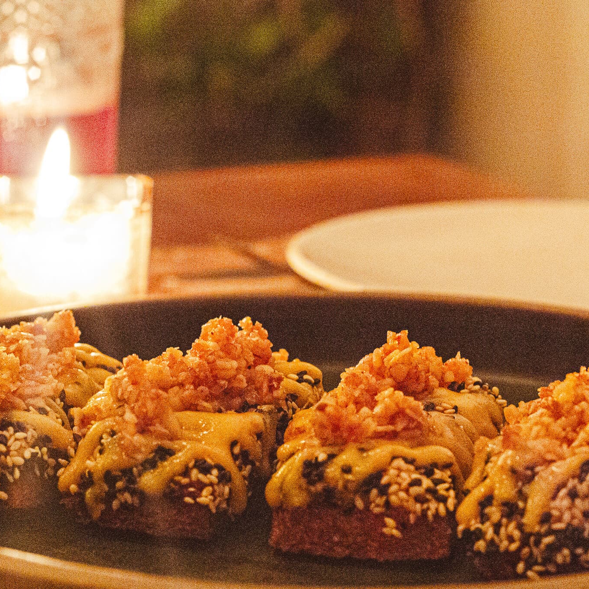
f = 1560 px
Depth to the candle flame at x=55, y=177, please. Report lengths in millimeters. 484 mm.
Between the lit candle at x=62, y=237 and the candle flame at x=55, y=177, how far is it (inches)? 1.1 in.
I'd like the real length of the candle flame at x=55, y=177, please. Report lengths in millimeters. 28 mm.
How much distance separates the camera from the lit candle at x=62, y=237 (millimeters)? 465 mm.
